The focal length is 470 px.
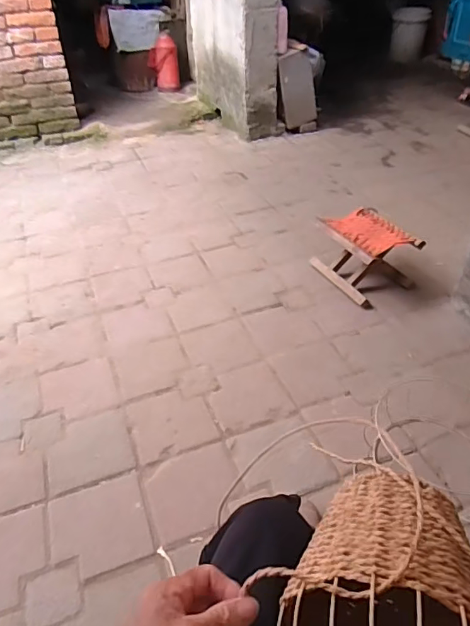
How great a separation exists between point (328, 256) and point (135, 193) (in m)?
1.005

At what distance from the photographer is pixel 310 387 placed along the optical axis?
1.256m

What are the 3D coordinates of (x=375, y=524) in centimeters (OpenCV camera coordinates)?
(11.6, 17.6, 39.3)

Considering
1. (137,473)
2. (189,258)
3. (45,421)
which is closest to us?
(137,473)

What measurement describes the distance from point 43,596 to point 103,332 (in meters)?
0.749

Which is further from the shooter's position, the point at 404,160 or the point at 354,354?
the point at 404,160

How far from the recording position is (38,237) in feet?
6.381

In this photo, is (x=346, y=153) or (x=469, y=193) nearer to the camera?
(x=469, y=193)

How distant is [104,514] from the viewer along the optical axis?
39.16 inches

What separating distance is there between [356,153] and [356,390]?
1.654 meters

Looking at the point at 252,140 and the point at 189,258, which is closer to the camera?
the point at 189,258

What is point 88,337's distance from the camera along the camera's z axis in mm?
1442

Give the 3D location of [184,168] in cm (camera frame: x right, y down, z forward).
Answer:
(-26.0, -74.3, 243.6)

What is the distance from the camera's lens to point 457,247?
5.691ft

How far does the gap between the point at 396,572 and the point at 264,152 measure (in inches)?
95.80

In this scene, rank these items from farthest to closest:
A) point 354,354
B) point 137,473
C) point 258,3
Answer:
point 258,3
point 354,354
point 137,473

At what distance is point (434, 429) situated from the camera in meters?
1.125

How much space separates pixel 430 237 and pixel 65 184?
5.534 feet

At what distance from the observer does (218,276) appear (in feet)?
5.422

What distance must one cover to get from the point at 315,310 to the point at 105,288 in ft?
2.380

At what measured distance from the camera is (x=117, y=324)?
4.868ft

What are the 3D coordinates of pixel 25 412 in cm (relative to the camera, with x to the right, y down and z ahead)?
(-54.1, 25.6, 122.5)

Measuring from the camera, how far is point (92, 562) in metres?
0.920
